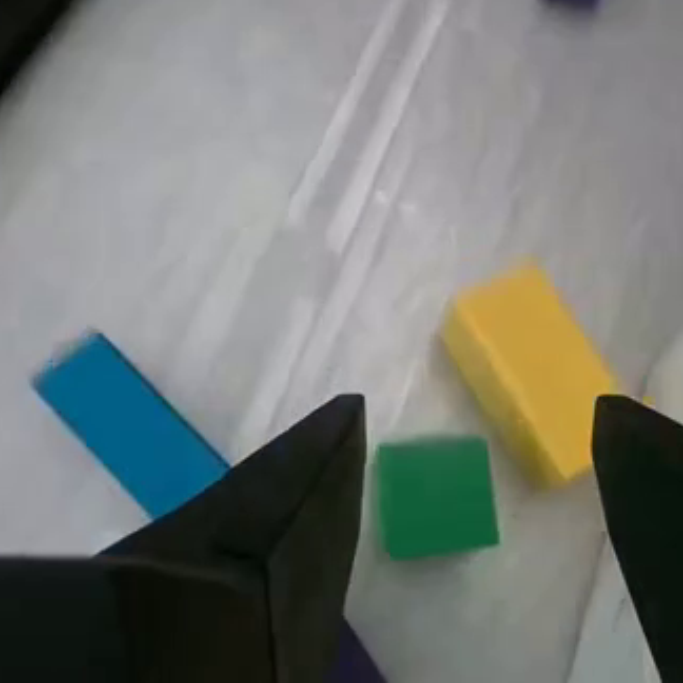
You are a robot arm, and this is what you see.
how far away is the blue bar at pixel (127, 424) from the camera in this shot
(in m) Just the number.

0.193

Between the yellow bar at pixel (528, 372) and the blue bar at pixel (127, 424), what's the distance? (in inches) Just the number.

4.5

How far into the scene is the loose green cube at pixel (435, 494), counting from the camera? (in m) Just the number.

0.181

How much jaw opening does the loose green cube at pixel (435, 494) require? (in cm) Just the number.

3.1

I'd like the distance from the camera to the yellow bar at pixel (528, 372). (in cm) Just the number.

19.5

